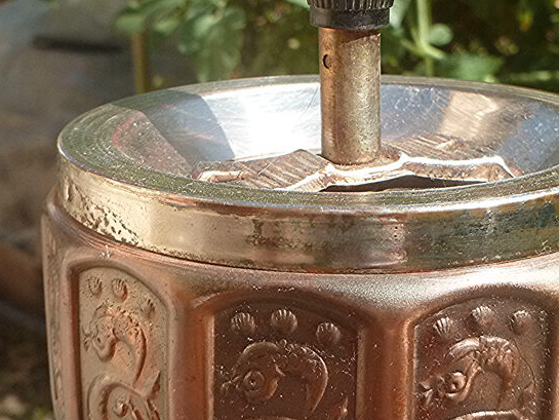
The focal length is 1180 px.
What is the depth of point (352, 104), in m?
0.249
